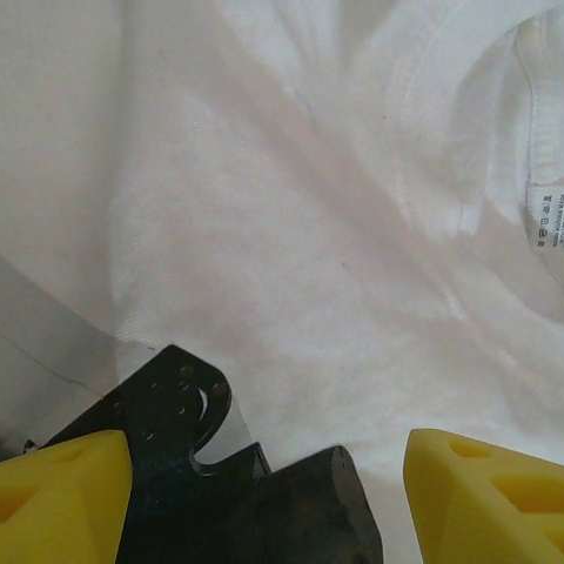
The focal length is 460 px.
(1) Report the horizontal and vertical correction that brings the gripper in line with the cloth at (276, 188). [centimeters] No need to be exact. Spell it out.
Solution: Zero centimetres to the right, three centimetres up.
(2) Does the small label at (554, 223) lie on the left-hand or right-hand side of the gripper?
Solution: Right.
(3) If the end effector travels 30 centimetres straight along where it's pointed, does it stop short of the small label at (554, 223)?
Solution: No.
